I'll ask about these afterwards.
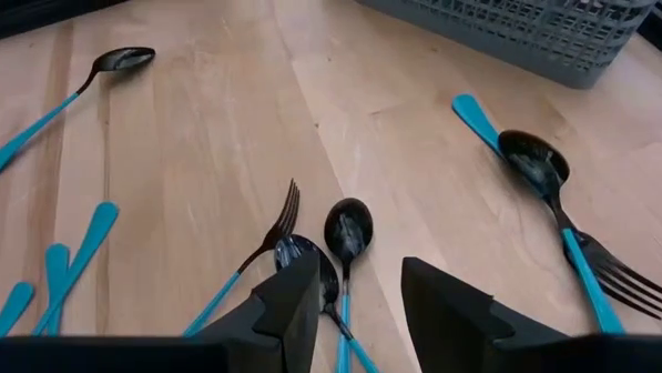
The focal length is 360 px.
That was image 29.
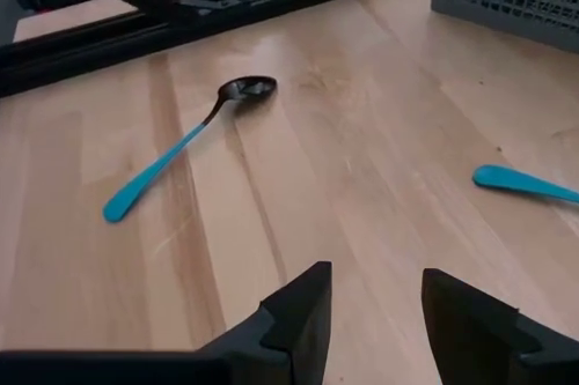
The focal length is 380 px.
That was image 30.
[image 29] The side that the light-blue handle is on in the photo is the left.
